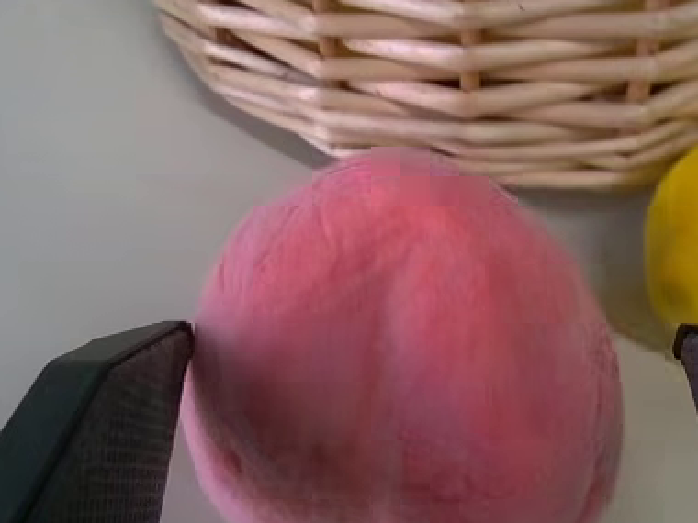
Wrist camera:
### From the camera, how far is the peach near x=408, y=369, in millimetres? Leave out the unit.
86

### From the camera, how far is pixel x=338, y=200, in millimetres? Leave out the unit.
96

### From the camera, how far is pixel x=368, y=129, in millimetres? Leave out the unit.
162

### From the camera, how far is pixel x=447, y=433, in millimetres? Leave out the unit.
84

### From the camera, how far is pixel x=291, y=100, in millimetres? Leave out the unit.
167

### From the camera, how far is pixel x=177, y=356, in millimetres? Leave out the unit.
96

